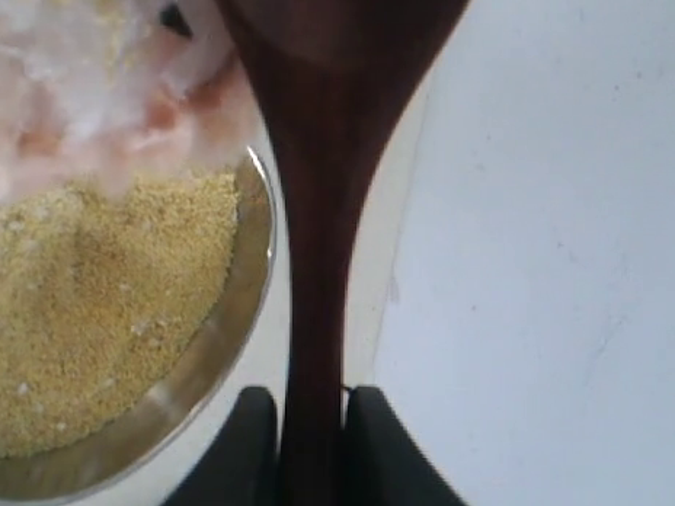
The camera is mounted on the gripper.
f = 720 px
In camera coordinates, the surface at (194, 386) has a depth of 10.8 in.
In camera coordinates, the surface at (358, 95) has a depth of 3.7 in.
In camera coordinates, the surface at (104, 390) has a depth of 10.1 in.
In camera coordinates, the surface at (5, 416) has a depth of 8.7 in.
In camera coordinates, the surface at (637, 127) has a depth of 15.6 in.
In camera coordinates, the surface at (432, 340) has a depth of 20.3 in.
